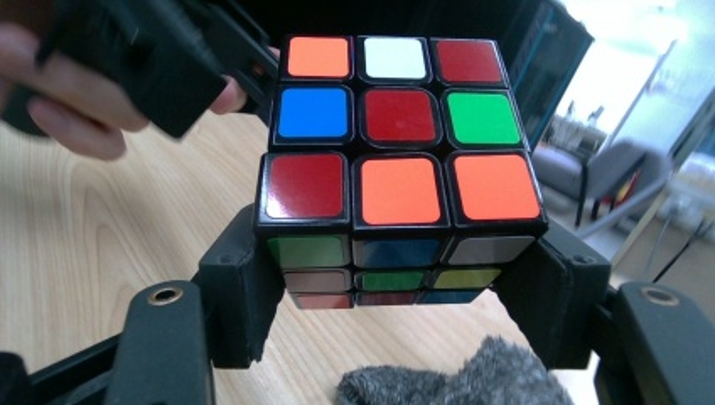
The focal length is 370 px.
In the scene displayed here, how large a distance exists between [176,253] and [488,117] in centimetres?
21.0

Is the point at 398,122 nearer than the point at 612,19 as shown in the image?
Yes

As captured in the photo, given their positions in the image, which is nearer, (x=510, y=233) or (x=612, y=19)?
(x=510, y=233)

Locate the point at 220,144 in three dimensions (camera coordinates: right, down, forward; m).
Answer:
(-0.152, -0.065, 0.407)

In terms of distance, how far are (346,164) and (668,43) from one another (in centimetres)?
468.7

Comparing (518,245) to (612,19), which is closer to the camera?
(518,245)

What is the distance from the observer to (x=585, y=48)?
1.606 meters

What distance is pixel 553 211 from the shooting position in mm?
3090

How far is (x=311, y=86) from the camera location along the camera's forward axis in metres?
0.084

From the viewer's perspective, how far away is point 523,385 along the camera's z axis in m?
0.153

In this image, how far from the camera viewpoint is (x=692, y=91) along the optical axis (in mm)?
3363

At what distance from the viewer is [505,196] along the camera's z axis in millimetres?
73

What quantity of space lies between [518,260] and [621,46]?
4633 millimetres

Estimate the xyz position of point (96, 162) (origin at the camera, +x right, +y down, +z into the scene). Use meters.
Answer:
(-0.208, -0.032, 0.291)

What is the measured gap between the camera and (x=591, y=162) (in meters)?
2.899

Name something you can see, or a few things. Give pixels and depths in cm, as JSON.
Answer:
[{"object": "cube", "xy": [397, 134], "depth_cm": 7.9}]

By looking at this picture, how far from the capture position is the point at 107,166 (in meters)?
0.293

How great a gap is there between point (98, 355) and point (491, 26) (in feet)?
4.849
